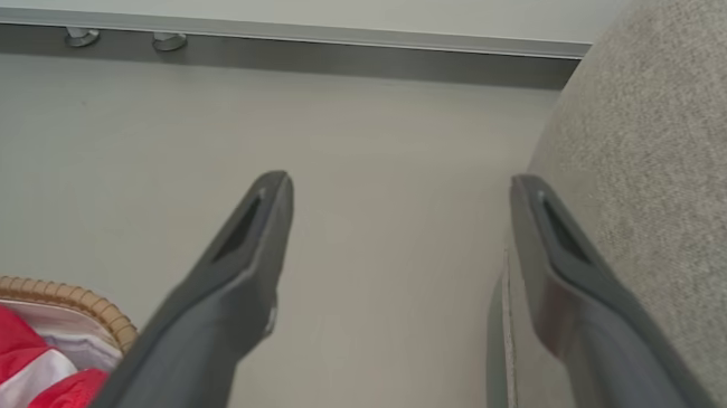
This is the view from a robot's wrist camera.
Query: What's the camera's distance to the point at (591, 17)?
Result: 0.492 m.
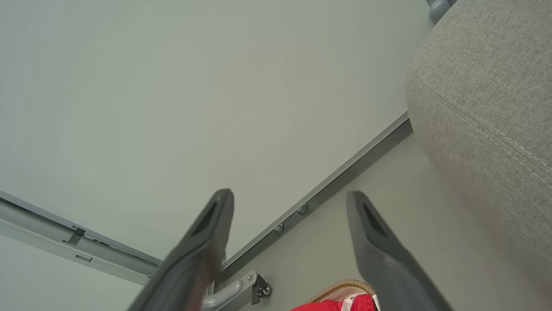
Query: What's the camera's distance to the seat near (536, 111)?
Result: 0.188 m.
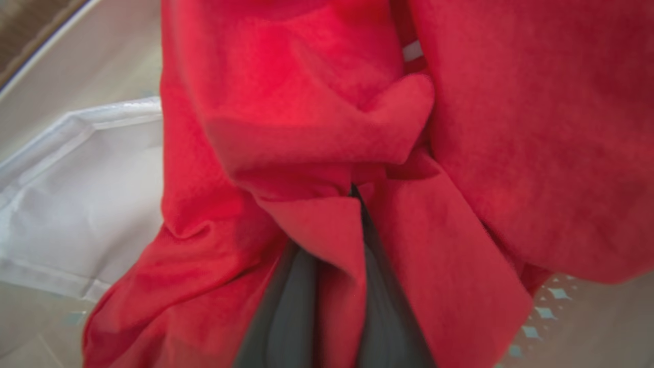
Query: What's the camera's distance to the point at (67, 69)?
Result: 0.203 m.
